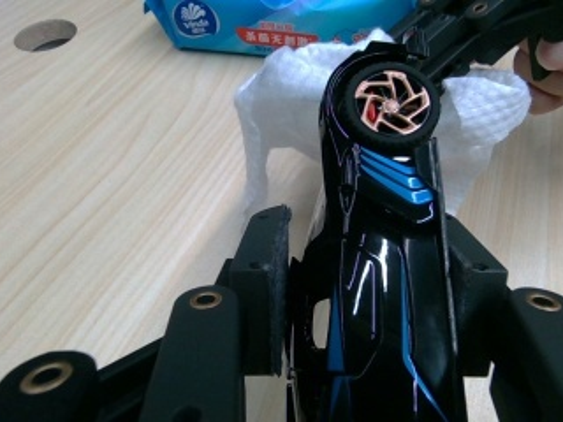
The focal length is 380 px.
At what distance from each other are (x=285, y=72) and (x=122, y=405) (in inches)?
3.64

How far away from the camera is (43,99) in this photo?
0.296 m

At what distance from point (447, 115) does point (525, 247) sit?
12.0cm

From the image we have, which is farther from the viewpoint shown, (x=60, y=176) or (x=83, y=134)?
(x=83, y=134)

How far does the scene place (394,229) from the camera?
0.238 feet

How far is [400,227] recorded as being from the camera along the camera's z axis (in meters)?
0.072

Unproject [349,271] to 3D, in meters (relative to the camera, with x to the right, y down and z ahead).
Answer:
(0.013, 0.011, 0.071)

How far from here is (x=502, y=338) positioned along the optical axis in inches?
2.52

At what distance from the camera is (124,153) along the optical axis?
0.259 metres

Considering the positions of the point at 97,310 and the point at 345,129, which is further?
the point at 97,310

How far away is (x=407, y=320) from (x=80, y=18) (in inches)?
16.00

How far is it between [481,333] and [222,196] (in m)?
0.183

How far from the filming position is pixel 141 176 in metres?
0.246

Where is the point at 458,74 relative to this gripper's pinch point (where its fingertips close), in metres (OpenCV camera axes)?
(0.043, -0.057, 0.019)

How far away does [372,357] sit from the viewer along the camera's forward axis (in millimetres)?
64

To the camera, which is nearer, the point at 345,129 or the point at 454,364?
the point at 454,364

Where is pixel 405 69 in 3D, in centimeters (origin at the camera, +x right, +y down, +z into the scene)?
(2.9, -3.3, 8.6)

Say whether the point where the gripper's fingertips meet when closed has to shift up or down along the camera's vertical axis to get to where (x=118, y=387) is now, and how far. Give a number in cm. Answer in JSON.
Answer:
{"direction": "down", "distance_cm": 2.1}

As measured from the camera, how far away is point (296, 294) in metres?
0.084

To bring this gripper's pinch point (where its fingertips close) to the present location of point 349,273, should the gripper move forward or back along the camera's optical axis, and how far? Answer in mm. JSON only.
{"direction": "back", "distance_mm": 42}

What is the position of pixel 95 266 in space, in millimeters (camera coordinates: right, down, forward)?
(-98, 30, 212)

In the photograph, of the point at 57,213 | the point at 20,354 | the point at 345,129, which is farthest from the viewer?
the point at 57,213

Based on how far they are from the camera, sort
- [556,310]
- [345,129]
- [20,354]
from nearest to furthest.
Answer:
[556,310] → [345,129] → [20,354]

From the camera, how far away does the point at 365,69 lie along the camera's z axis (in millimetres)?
88

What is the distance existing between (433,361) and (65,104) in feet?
1.014

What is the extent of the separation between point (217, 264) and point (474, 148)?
138mm

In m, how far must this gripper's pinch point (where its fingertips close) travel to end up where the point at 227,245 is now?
0.113
